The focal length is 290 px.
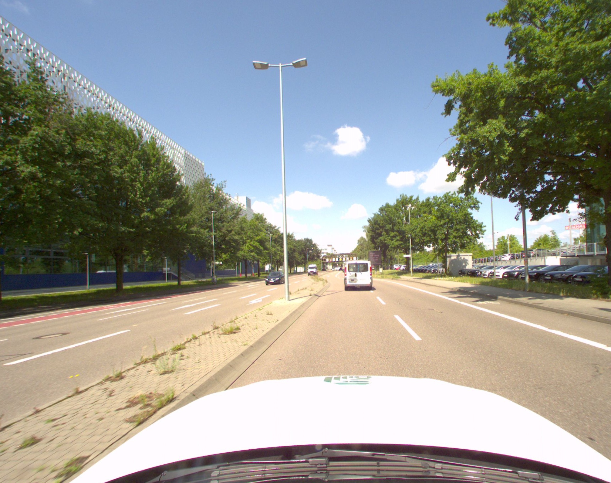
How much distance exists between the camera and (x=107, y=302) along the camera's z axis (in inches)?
972

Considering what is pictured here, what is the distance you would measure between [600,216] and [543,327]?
8.45 m

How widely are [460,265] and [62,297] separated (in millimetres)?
40587

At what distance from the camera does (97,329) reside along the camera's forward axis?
405 inches

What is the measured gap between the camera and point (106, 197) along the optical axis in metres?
27.3

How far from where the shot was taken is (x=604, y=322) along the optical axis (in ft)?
21.7

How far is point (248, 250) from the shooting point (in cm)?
6323

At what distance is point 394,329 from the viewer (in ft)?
22.7

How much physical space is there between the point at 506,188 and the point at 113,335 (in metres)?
15.7

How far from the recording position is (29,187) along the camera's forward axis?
1975cm

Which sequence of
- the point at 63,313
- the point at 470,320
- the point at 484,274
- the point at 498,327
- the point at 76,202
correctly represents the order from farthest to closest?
the point at 484,274 → the point at 76,202 → the point at 63,313 → the point at 470,320 → the point at 498,327

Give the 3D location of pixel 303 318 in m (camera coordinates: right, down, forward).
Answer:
(0.01, 2.32, 8.83)

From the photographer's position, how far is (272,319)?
26.2 feet

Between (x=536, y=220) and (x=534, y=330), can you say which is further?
(x=536, y=220)

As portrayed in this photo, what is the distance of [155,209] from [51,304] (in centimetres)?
1071

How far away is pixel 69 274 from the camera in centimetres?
4266

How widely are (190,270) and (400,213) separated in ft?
161

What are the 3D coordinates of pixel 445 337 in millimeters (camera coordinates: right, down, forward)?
(3093, 2059, 5953)

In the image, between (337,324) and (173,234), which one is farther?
(173,234)

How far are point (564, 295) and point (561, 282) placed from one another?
4.80m

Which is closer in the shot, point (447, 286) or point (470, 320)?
point (470, 320)

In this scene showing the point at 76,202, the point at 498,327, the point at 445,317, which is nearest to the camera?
the point at 498,327

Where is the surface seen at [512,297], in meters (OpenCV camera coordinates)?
(9.08, 2.39, 11.59)
